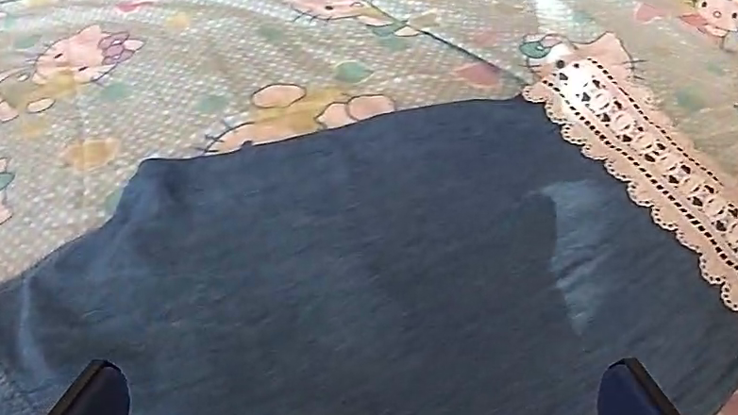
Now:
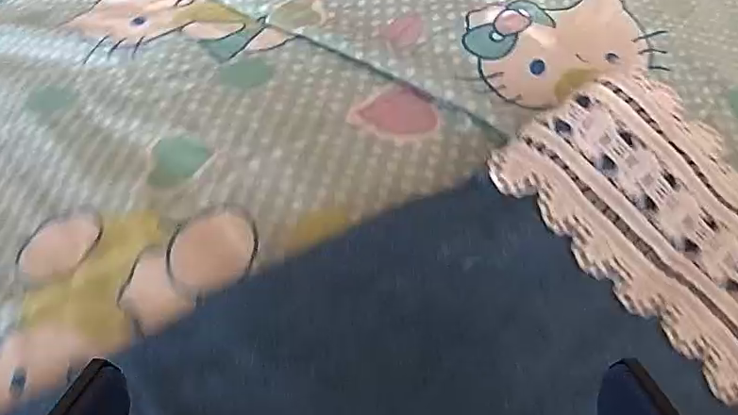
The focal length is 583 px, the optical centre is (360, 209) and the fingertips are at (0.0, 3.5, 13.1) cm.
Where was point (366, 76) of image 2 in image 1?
[463, 56]
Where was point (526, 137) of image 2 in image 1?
[543, 80]
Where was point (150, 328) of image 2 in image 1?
[334, 131]
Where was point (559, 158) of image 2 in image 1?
[559, 90]
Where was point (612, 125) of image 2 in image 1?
[589, 78]
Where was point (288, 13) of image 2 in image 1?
[420, 21]
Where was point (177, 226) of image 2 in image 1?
[352, 96]
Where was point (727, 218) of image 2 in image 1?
[651, 129]
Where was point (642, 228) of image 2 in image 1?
[600, 127]
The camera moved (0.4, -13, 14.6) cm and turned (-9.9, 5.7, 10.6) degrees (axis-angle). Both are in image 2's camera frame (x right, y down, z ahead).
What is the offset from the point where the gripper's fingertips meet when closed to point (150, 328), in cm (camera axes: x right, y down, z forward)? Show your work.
Match in image 1: (334, 131)
Lens distortion: noticeable, but triangulation still works here
With the camera's turn undone = (334, 131) rotated by (9.9, -5.7, -10.6) degrees = (249, 36)
Shift in y = 36 - 328 = -292 px
Pixels from centre = 36 - 209 = -173 px
Depth = (focal length · move down - pixels from centre · move ahead) / shift = (583 · (-13) - (-173) · 14.6) / (-292) = (-7579 - (-2525.8)) / (-292) = -5053.2 / (-292) = 17.3 cm
Right of the camera ≈ -6.6 cm
Down from the camera ≈ 3.8 cm
Offset = (right, down, depth) - fingertips = (-6.6, 3.8, 17.3) - (0.0, 3.5, 13.1) = (-6.6, 0.3, 4.2) cm
Is that point where the fingertips would close? no
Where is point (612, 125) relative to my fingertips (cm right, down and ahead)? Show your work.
Match in image 1: (589, 78)
Lens distortion: too large to triangulate
Depth by eye ≈ 17.2 cm
Right of the camera ≈ 8.0 cm
Down from the camera ≈ -2.7 cm
Offset = (right, down, depth) - fingertips = (8.0, -2.7, 17.2) - (0.0, 3.5, 13.1) = (8.0, -6.2, 4.1) cm
Is that point where the fingertips would close? no
